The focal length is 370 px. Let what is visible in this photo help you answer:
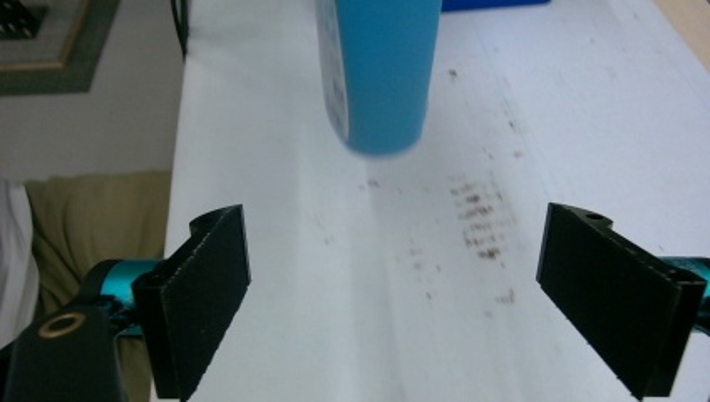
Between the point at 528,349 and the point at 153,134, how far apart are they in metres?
1.22

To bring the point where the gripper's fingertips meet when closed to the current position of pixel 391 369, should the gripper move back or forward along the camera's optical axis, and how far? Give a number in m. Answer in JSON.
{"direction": "forward", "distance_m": 0.121}

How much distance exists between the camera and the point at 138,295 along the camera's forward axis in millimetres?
63

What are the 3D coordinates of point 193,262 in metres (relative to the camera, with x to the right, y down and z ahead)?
(-0.033, 0.013, 0.074)

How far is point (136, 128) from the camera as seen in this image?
115.9 centimetres

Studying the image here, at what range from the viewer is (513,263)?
26.4 cm

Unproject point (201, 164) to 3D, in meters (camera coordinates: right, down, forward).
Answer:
(-0.128, -0.030, 0.304)

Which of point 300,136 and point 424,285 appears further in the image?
point 300,136

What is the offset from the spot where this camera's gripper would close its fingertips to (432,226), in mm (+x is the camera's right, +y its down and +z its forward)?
(51, 14, 165)

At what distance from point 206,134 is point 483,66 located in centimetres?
26.7

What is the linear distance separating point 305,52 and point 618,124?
297mm

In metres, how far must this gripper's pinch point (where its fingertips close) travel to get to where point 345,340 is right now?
0.16

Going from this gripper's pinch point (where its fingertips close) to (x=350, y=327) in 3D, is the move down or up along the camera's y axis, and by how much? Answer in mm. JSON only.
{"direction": "down", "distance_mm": 79}

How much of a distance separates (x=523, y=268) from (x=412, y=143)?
13.1 cm

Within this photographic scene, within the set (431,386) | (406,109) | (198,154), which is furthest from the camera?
(198,154)

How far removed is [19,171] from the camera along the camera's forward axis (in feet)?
3.57

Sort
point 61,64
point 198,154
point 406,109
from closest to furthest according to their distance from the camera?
point 406,109, point 198,154, point 61,64

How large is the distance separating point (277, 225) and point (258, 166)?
57 millimetres

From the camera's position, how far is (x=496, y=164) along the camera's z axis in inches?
11.87

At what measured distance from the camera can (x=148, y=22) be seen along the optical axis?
4.556 feet

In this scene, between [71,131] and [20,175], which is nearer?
[20,175]

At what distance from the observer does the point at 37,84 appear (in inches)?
49.07

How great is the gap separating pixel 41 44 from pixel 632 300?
1.82 m

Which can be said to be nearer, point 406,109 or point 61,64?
point 406,109

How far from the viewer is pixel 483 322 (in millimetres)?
246

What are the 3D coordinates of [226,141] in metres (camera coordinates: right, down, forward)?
(-0.111, -0.051, 0.315)

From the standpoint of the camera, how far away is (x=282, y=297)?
25.4cm
